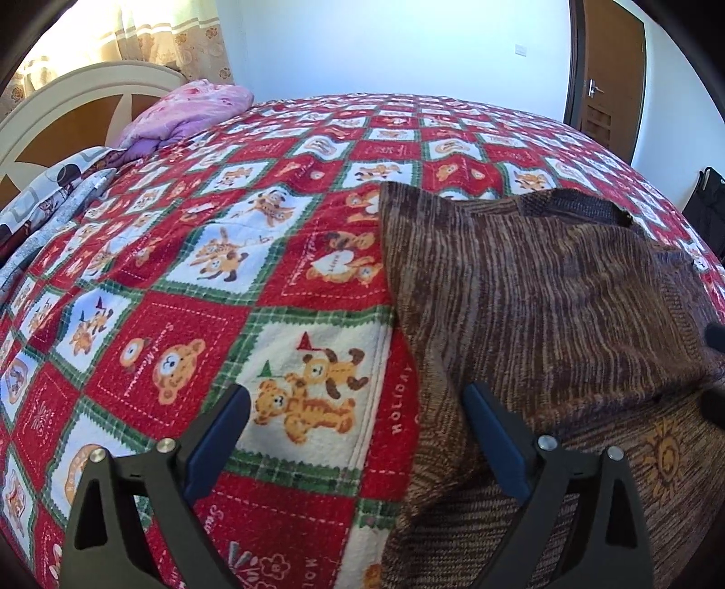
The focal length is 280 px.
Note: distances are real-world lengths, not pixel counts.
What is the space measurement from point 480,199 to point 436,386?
0.561 ft

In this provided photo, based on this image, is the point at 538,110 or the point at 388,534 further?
the point at 538,110

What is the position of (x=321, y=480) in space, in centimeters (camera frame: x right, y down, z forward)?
(-1.3, 6.8, 9.5)

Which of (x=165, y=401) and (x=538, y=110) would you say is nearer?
(x=165, y=401)

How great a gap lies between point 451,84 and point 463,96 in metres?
0.132

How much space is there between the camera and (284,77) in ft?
4.958

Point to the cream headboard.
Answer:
(82, 91)

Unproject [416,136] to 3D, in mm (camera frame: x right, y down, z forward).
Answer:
(100, -283, 383)

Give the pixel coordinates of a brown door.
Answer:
(607, 77)

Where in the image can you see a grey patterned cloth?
[55,200]

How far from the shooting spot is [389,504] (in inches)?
3.41

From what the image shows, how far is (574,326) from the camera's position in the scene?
0.117 metres

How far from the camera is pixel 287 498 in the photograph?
0.295 feet

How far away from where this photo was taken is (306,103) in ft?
2.619

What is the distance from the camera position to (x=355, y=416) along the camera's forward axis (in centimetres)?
11.4

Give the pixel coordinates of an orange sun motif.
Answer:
[664,458]

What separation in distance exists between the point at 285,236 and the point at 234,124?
68.6cm

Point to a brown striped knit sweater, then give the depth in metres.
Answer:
(535, 308), 0.125 metres

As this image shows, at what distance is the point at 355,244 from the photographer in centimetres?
19.4

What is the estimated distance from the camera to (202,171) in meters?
0.344

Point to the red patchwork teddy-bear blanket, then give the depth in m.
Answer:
(218, 272), 0.179 m

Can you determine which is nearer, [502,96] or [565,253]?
[565,253]

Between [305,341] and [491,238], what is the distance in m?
0.134
